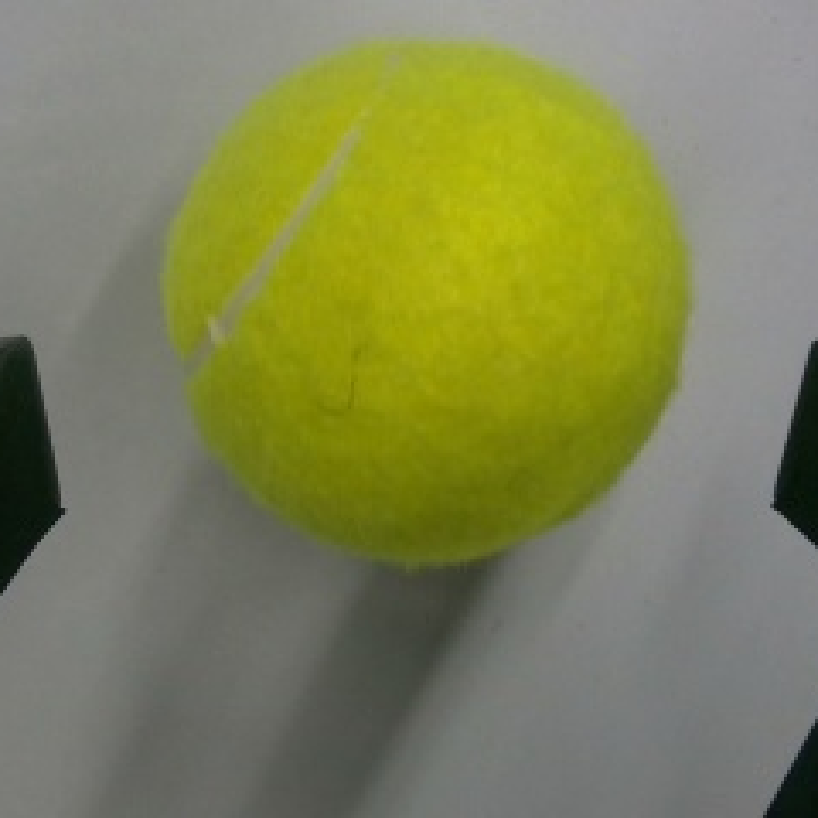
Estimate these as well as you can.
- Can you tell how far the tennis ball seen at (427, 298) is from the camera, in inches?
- ~3.1 in
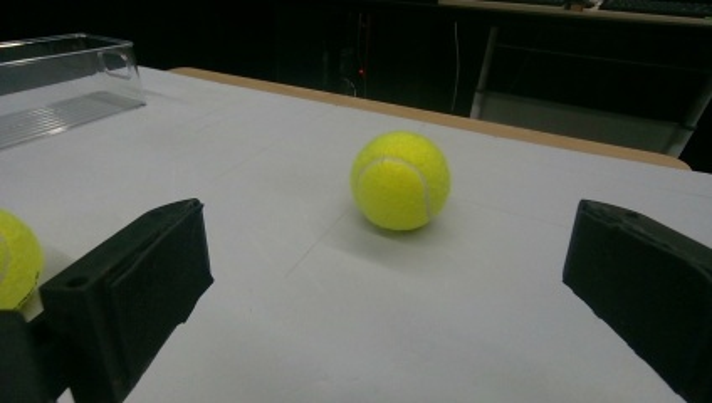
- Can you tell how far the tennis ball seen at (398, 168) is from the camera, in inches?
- ~8.6 in
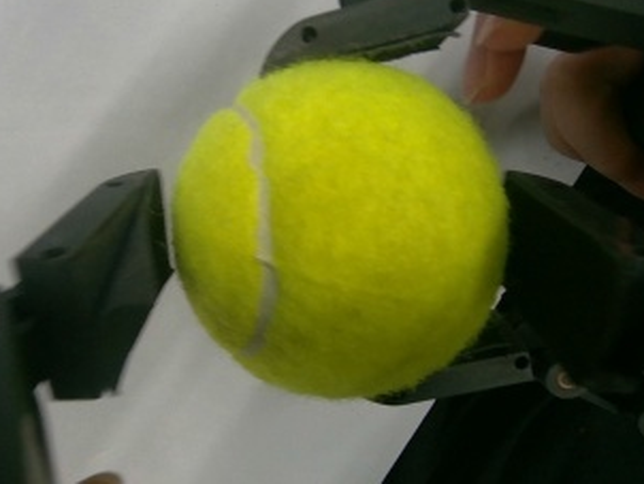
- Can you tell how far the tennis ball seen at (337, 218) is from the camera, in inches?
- ~3.1 in
